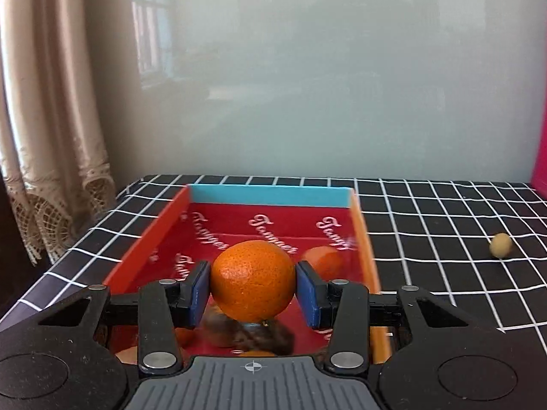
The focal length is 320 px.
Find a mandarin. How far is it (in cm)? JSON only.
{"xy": [252, 274], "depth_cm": 12.0}
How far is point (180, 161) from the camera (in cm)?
56.4
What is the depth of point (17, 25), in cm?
35.3
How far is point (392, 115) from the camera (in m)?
0.454
